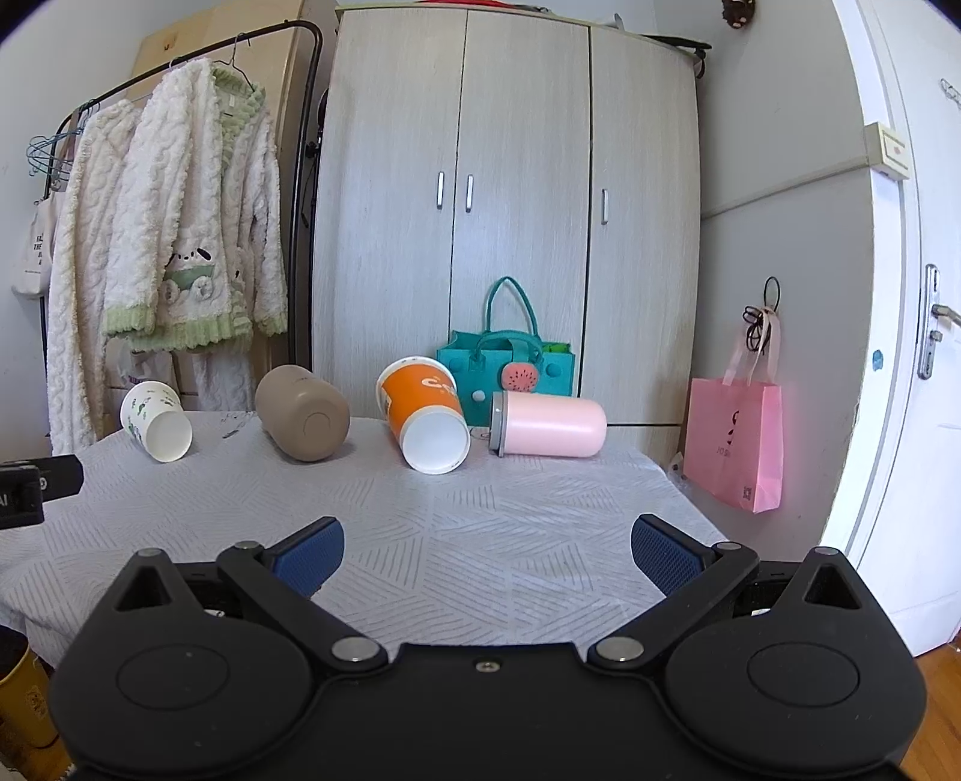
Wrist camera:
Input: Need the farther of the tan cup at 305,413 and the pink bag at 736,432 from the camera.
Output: The pink bag
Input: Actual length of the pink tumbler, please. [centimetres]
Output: About 11.4 cm
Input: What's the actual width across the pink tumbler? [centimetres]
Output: About 6.0 cm
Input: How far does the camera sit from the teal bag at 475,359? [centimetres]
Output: About 92.8 cm
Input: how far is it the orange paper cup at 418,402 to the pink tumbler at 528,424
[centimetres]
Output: About 10.7 cm
